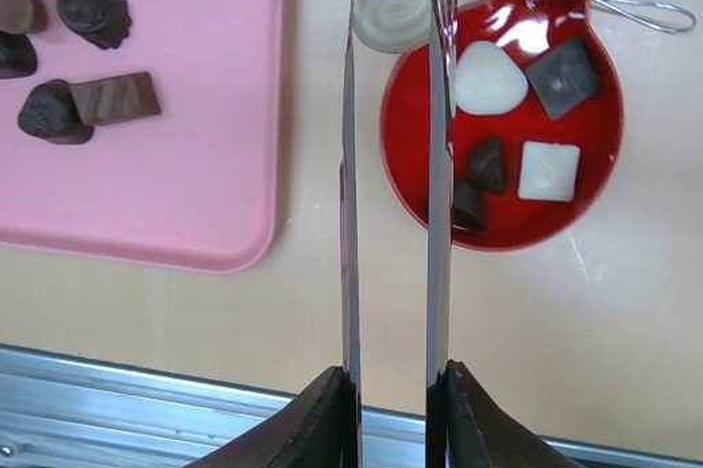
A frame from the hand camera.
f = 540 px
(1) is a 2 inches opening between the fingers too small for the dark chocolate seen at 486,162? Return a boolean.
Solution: False
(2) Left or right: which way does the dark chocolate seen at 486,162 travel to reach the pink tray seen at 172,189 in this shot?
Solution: Left
